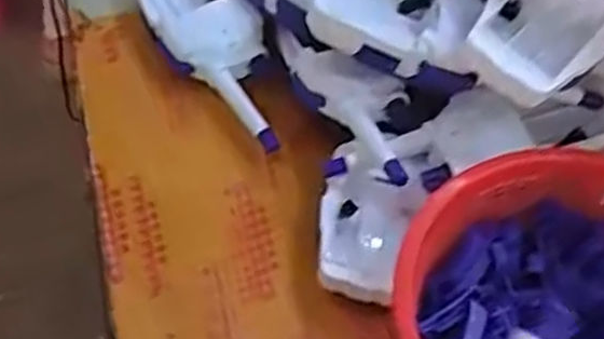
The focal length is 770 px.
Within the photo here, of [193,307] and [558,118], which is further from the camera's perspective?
[558,118]

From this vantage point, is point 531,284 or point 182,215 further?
point 182,215

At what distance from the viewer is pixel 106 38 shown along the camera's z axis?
52.5 cm

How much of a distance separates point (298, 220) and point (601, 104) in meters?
0.18

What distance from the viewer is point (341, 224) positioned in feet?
1.48

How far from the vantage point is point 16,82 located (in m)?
1.30

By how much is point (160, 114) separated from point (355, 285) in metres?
0.18

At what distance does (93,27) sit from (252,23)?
112 millimetres

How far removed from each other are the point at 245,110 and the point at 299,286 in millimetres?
128

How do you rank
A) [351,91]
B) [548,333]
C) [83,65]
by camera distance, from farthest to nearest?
[83,65] > [351,91] > [548,333]

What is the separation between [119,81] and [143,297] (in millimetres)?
160

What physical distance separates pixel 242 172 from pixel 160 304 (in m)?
0.10

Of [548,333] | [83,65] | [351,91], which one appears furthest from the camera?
[83,65]

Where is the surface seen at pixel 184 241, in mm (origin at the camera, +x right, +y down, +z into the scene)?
(-70, 42, 448)

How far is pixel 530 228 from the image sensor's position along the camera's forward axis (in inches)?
17.18

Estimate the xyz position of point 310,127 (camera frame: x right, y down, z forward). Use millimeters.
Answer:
(4, -26, 520)

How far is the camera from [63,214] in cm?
132.1

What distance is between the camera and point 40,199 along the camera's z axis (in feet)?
4.35

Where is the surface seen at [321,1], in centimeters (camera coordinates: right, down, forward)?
(0.9, -9.1, 43.9)

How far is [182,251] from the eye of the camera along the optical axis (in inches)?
17.44

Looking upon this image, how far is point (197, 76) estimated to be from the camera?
49.8 cm

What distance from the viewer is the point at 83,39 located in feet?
1.71

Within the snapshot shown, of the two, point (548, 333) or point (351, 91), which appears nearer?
point (548, 333)
